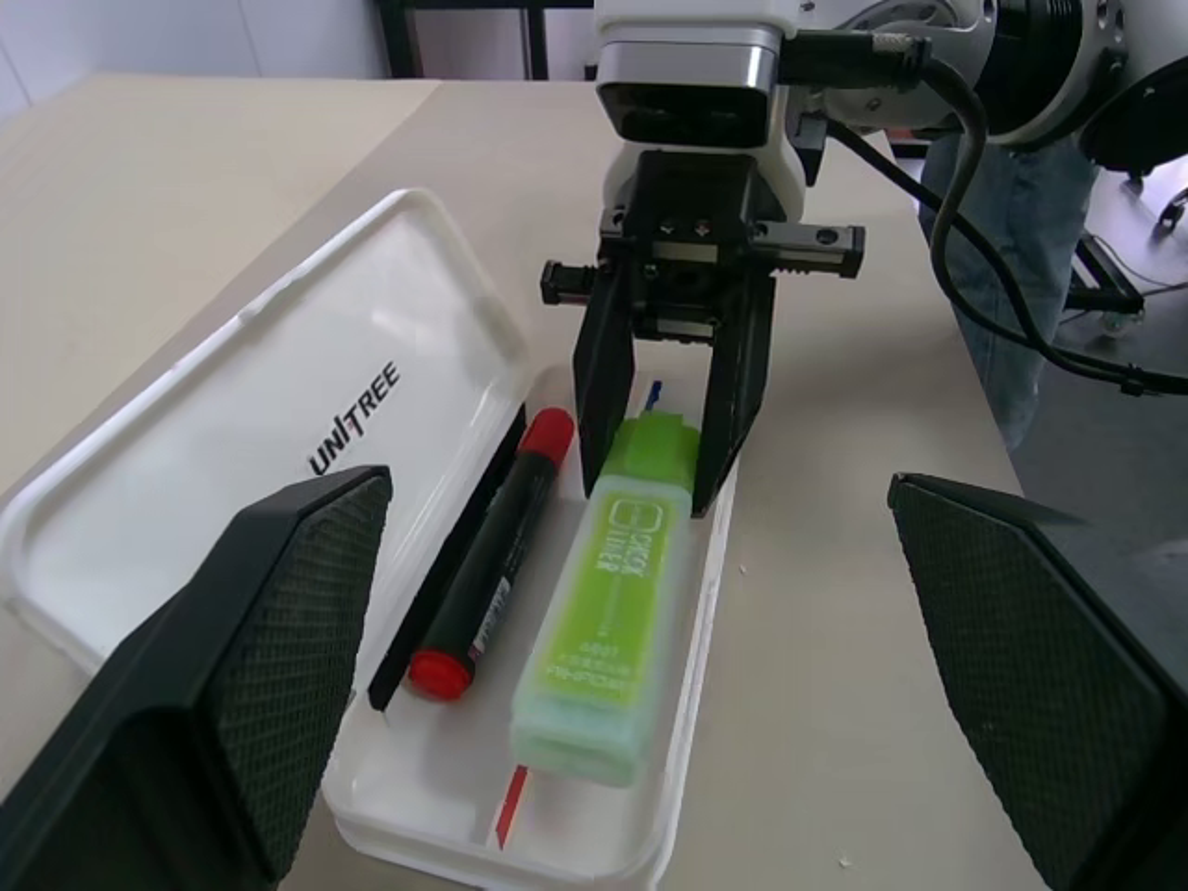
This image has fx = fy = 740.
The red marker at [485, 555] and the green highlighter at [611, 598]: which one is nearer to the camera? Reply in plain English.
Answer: For the red marker at [485, 555] versus the green highlighter at [611, 598], closer to the camera is the green highlighter.
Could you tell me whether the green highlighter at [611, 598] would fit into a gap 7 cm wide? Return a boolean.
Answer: True
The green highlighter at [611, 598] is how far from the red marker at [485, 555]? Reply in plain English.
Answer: The real-world distance between the red marker at [485, 555] and the green highlighter at [611, 598] is approximately 7.5 cm.
